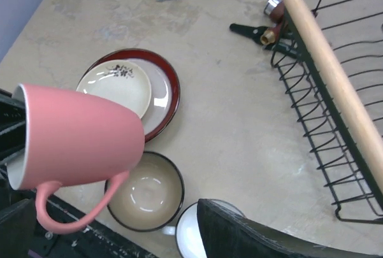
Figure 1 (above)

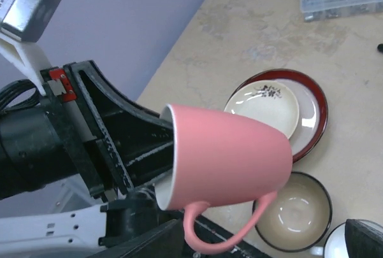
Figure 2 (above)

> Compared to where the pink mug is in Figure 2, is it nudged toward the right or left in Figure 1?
left
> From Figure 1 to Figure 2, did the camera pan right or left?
left
